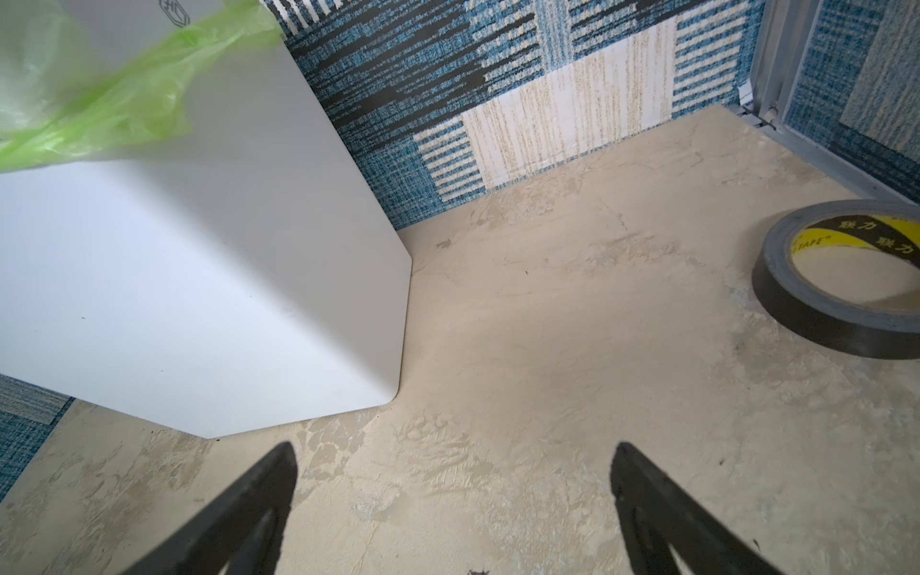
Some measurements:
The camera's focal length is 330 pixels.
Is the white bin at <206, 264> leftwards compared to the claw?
Yes
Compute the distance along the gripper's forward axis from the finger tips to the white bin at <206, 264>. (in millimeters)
99
